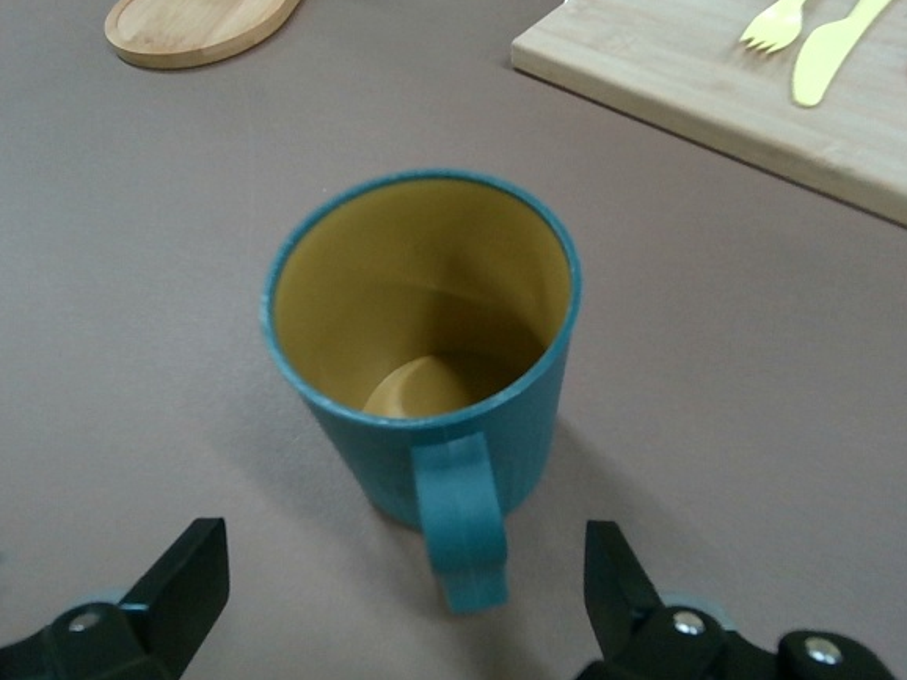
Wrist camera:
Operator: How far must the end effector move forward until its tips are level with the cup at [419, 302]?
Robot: 6.4 centimetres
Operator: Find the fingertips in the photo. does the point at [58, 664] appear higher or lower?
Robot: lower
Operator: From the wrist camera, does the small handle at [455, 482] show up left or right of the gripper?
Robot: right
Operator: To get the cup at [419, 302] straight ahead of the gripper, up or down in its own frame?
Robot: up
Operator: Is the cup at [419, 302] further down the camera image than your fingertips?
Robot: no
